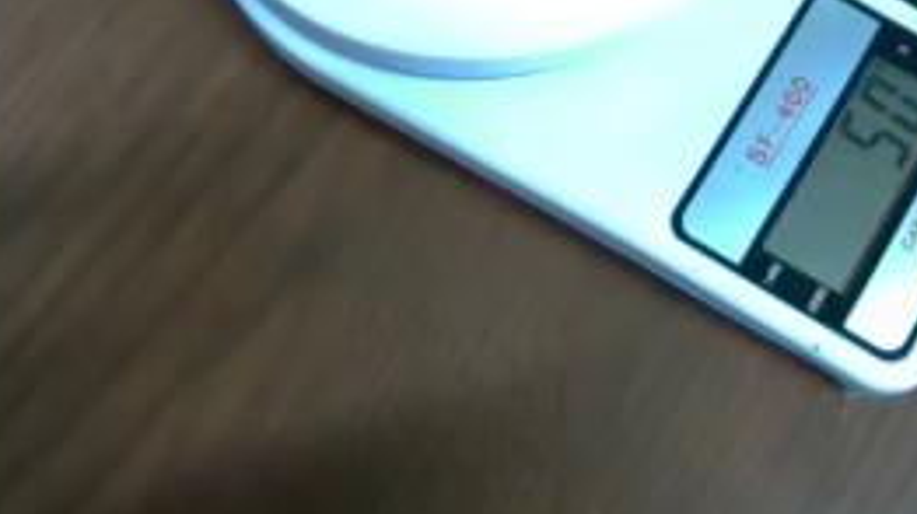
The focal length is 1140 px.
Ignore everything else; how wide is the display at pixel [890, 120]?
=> 20 millimetres.
